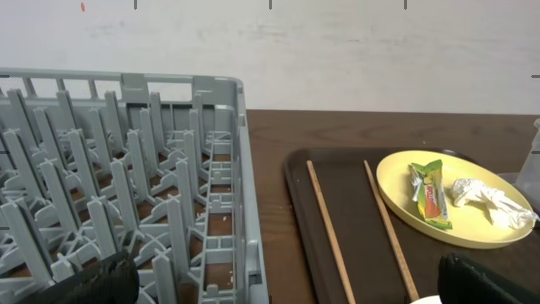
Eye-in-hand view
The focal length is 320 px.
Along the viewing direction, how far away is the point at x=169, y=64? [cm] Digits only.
56.6
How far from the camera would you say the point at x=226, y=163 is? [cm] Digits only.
41.6
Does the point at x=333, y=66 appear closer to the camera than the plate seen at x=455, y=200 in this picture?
no
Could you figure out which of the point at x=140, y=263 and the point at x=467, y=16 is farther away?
point at x=467, y=16
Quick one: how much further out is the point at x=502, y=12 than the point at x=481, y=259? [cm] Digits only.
26.5
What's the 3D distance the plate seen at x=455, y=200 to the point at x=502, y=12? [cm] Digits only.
43.1
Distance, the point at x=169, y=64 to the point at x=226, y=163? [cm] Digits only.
25.4
